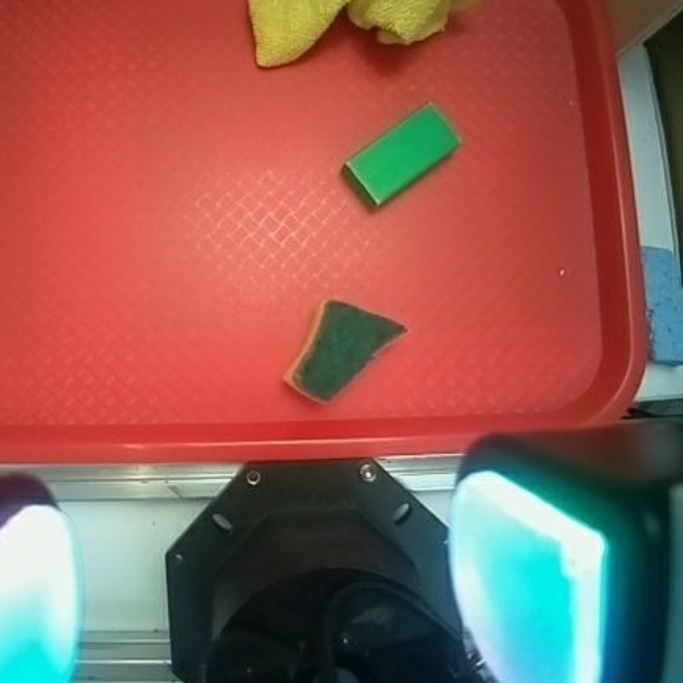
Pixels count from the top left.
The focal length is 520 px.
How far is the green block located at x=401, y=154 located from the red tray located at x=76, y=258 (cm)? ~19.1 cm.
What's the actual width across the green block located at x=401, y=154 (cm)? ~3.0 cm.
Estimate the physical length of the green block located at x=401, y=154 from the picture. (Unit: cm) ~6.5 cm.
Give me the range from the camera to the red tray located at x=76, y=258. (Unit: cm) ~29.3 cm.
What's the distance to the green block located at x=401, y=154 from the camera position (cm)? ~28.4 cm.
